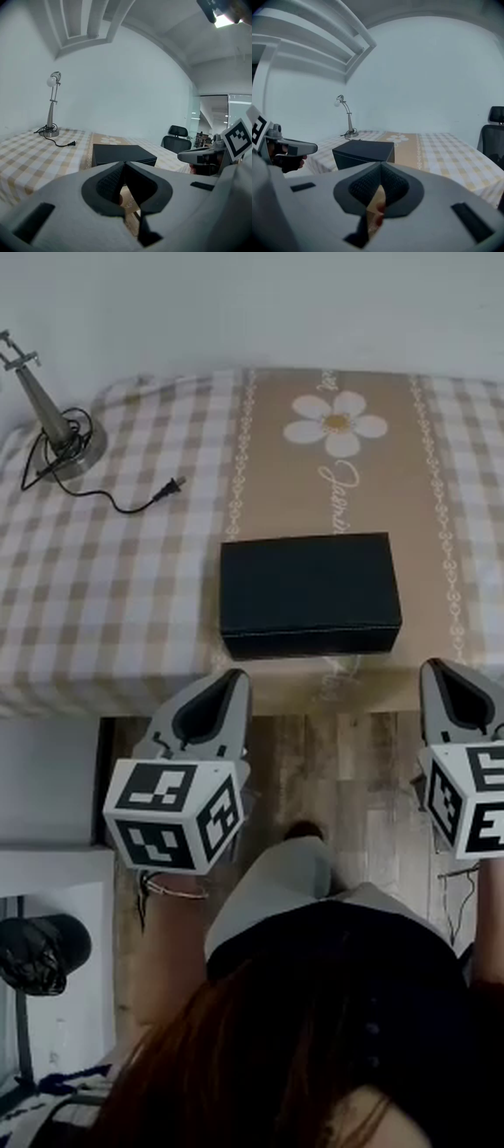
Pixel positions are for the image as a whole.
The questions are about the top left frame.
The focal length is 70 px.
How far is the point at (104, 122) located from the box located at (121, 153)? Answer: Around 56.9 cm, point to point.
What is the distance between the camera and the box located at (121, 153)? Answer: I'd estimate 22.9 cm.
Identify whichever of the point at (180, 109) and the point at (89, 175) lies farther from the camera. Answer: It would be the point at (180, 109).
how far the point at (66, 149) from the point at (168, 62) Answer: Approximately 186.0 cm.
The point at (66, 149) nearer to the lens than the point at (104, 122)? Answer: yes
